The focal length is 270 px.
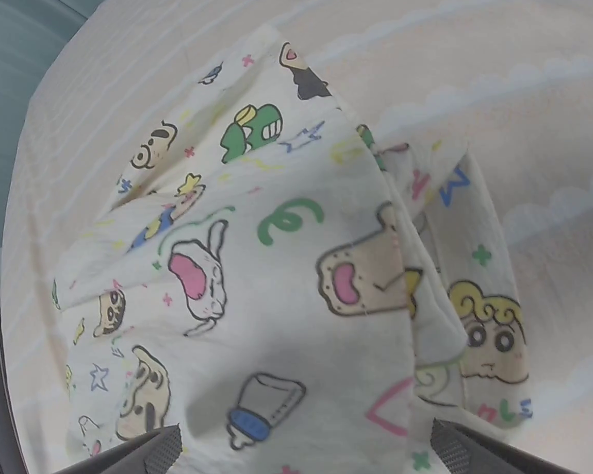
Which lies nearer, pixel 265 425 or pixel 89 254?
pixel 265 425

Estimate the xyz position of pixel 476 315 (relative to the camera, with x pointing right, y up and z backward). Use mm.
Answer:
(76, -30, -95)

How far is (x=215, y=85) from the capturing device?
0.17m

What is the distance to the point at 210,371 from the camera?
97 mm

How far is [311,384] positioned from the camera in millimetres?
83

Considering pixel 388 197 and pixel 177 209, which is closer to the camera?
pixel 388 197

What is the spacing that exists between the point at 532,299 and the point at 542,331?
1.5 cm

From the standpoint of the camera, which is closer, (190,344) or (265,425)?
(265,425)

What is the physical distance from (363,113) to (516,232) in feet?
0.34

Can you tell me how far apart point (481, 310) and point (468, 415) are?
4.3cm

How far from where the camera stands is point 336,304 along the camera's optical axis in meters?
0.08

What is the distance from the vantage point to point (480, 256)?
0.10 metres

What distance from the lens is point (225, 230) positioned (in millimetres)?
98

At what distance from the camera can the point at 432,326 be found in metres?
0.08

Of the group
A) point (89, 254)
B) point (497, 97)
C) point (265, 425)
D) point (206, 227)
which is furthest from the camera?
point (89, 254)

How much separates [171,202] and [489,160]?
0.621ft

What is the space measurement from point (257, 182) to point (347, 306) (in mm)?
67

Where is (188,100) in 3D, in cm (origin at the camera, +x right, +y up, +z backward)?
(-7.1, 9.4, -16.9)

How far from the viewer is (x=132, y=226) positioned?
0.16 metres

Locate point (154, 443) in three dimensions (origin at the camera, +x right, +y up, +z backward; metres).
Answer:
(-0.046, -0.063, -0.062)

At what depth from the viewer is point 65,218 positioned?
277 mm

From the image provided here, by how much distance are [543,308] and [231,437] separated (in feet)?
0.47

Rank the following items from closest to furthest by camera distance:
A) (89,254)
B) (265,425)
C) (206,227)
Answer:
(265,425)
(206,227)
(89,254)
